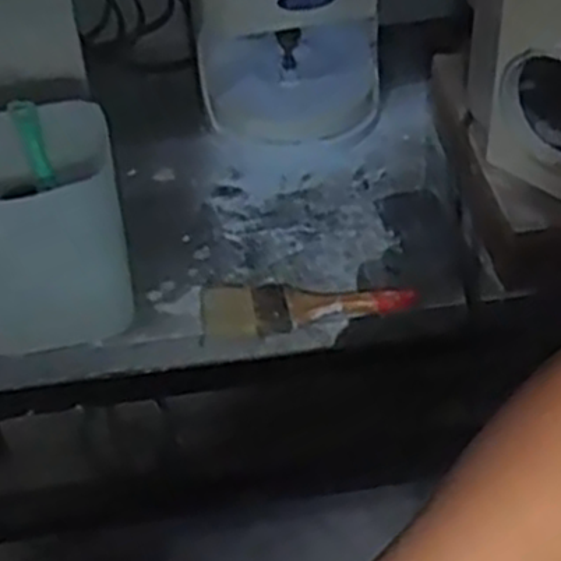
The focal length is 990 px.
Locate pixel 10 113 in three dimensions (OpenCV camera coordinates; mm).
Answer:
(-225, -139, 861)

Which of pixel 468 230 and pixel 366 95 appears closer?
pixel 468 230

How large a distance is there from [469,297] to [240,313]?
0.22 metres

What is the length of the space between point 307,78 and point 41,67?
0.29 m

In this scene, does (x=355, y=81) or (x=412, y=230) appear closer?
(x=412, y=230)

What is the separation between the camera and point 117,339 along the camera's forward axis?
0.91 meters

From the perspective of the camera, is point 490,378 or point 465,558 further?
point 490,378

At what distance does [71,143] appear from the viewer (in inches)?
35.53

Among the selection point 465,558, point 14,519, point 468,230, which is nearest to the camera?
point 465,558

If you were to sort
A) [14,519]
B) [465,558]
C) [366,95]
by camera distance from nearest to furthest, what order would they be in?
1. [465,558]
2. [366,95]
3. [14,519]

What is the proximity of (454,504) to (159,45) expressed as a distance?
953mm

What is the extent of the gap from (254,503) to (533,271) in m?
0.68

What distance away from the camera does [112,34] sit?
128.7 centimetres

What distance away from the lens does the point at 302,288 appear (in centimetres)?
95.5

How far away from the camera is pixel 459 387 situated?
57.36 inches

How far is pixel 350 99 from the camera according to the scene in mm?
1144

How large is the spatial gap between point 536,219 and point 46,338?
453 mm

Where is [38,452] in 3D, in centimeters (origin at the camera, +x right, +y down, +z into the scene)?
(-38.1, 27.5, 159.9)

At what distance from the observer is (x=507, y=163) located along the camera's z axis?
0.90m

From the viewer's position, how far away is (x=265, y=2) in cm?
102.2

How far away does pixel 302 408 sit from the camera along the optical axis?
147.6 centimetres

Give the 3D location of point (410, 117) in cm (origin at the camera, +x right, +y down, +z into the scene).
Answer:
(15.3, -18.9, 115.1)

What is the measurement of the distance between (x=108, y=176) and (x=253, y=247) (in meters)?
0.23
